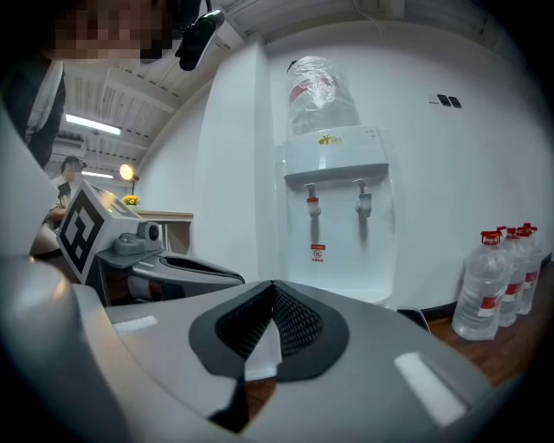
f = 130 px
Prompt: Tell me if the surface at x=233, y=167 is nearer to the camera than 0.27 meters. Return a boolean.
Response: False

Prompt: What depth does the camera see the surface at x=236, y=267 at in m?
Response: 0.607 meters.

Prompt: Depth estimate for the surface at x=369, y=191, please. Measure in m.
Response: 0.255 meters.

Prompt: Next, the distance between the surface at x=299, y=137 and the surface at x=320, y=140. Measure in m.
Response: 0.054 meters.

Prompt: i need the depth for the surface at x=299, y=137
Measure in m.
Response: 0.292 meters.

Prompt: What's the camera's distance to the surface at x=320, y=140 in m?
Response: 0.271 meters.

